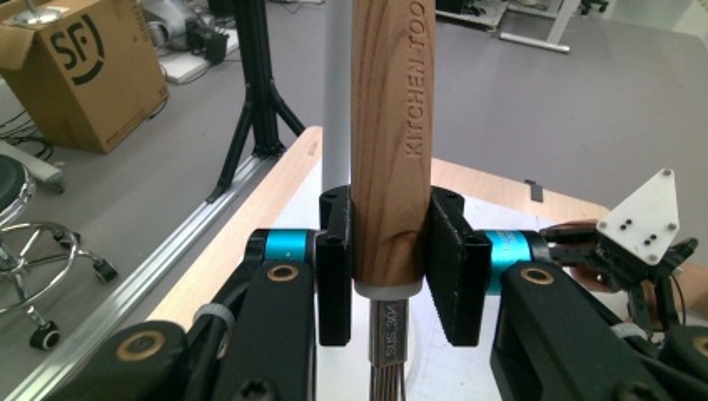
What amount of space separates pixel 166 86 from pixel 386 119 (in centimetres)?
202.4

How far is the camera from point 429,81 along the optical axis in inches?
3.43

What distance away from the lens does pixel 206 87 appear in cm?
193.2

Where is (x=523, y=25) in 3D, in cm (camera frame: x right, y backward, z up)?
(133.0, -283.0, 137.4)

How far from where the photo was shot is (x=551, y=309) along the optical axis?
0.061 meters

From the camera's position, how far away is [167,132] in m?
1.640

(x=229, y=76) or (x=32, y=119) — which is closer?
(x=32, y=119)

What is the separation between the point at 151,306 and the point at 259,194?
28.54 inches

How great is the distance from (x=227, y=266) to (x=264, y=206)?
12.1cm

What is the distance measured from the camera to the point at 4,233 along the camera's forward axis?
112.4 centimetres

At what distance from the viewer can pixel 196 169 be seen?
1488mm

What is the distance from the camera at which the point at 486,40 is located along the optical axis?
2.629 meters

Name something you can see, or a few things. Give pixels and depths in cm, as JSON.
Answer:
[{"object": "handle", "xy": [389, 151], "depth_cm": 8.8}]

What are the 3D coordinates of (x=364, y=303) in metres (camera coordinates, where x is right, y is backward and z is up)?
(0.013, -0.453, -0.128)

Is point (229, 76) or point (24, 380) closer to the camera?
point (24, 380)

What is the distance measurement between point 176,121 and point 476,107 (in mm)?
1541

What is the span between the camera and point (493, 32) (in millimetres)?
2702
